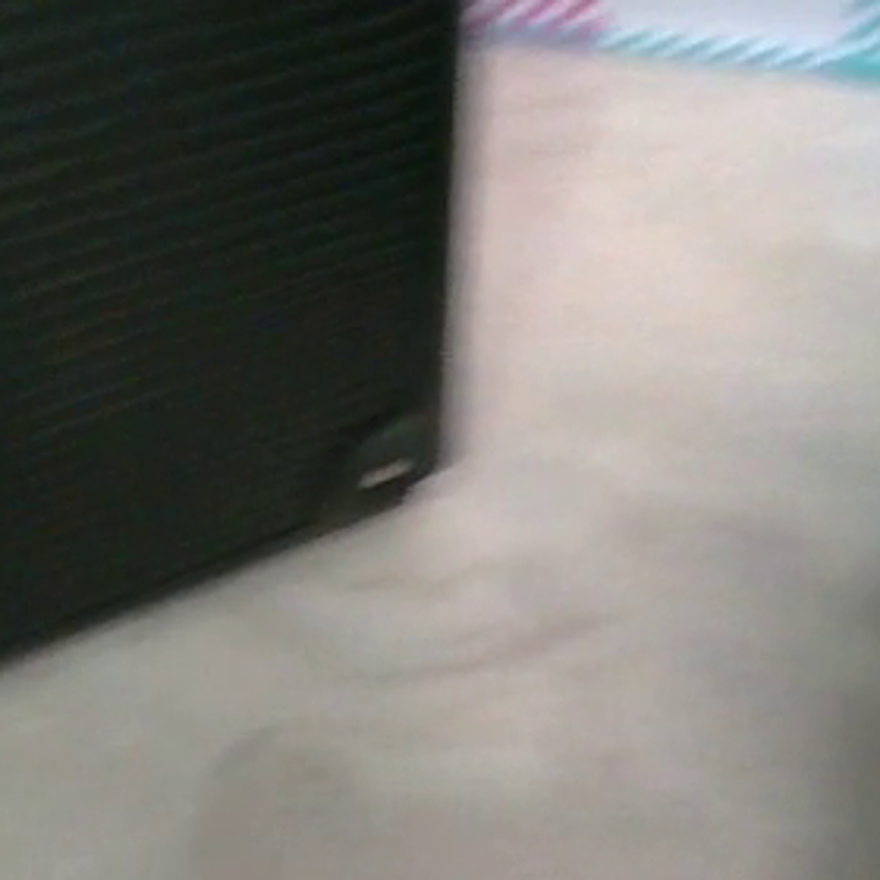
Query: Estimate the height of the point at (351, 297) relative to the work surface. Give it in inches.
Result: about 3.2 inches
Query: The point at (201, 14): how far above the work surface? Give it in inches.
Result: about 5.6 inches
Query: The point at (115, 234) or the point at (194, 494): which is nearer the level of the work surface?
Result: the point at (194, 494)
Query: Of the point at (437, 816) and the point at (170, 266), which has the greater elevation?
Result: the point at (170, 266)
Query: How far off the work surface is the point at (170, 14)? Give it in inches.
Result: about 5.7 inches
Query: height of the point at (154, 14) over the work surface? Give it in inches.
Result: about 5.7 inches
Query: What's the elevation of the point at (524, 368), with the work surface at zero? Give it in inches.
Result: about 0.0 inches
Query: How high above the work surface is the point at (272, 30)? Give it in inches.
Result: about 5.4 inches
